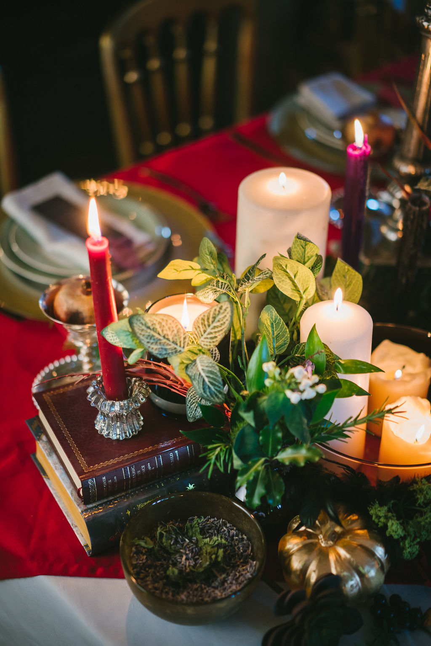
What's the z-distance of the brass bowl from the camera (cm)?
87.6 cm

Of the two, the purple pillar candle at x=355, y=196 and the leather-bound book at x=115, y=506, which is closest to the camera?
the leather-bound book

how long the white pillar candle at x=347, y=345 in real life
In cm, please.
14.8 cm

